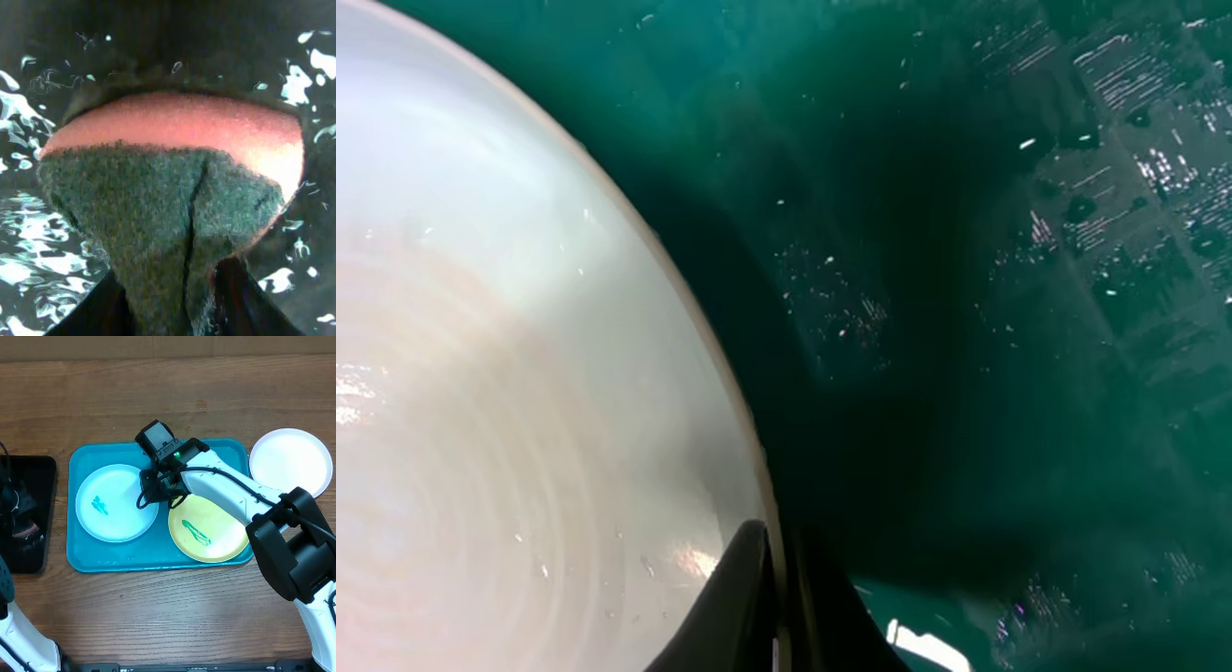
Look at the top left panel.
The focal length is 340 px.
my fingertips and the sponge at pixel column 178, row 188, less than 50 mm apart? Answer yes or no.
yes
